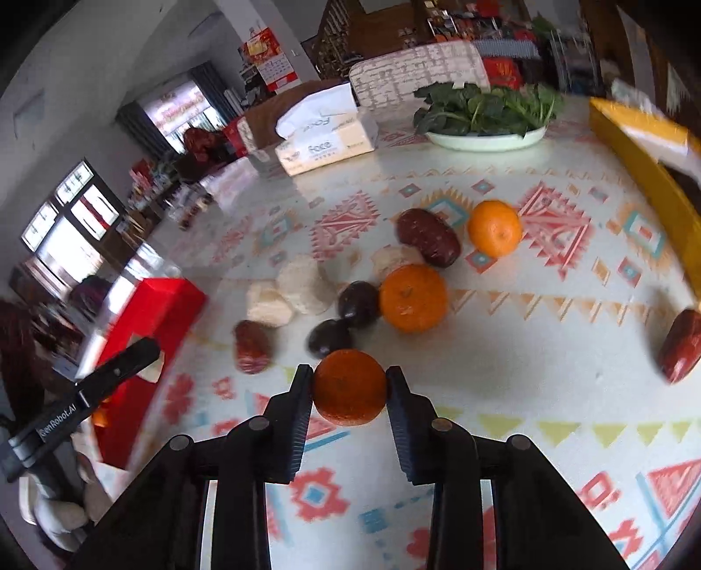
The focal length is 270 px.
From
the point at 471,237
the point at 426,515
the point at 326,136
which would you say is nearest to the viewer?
the point at 426,515

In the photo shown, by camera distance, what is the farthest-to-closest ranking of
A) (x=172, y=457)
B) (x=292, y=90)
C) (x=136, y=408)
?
(x=292, y=90) > (x=136, y=408) > (x=172, y=457)

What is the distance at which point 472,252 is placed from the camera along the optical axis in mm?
165

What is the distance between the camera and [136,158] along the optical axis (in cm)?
335.9

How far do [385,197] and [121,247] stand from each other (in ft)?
16.496

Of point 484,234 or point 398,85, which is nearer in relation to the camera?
point 484,234

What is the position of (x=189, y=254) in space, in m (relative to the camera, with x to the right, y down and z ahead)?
(-0.270, -0.083, 0.400)

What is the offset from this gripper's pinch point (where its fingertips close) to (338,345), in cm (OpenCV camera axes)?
(-0.6, -1.3, 1.5)

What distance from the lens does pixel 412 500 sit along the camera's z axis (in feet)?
0.318

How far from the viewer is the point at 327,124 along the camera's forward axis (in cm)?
31.3

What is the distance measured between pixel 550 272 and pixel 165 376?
34.5cm

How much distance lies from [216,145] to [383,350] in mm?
3899

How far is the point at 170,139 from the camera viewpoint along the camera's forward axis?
3.841 metres

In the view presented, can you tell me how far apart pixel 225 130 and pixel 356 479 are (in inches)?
122.82

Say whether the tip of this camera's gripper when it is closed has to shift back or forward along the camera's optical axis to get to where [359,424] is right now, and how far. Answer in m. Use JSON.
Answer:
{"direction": "back", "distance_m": 0.023}

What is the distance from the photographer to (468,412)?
11.2 cm

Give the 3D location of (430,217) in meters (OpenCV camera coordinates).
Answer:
(0.054, -0.054, 0.160)

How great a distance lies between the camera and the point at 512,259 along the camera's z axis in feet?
0.486

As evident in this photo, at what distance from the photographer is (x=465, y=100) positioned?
217mm

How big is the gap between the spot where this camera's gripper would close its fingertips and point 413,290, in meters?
0.053

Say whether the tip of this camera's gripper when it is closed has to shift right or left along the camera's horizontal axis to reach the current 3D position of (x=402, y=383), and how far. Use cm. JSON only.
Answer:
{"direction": "right", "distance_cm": 2.1}

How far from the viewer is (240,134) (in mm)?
872

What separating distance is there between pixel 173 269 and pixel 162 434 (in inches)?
12.21

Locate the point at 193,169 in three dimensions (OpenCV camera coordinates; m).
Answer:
(-2.037, -1.780, 2.845)

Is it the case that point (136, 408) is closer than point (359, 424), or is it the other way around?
point (359, 424)

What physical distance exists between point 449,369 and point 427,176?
7.83 inches

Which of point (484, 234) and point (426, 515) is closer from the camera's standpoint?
point (426, 515)
